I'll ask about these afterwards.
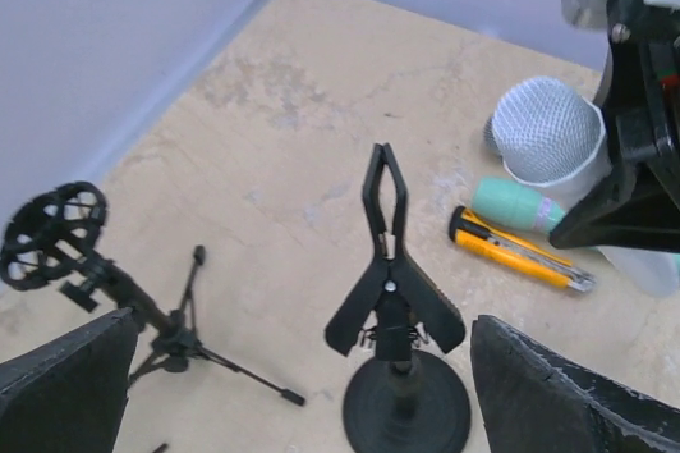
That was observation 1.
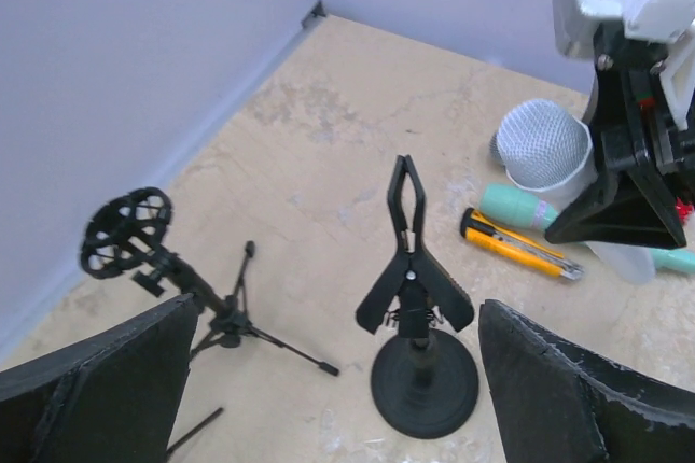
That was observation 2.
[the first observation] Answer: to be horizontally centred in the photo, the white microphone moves left.
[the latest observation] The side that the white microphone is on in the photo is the right.
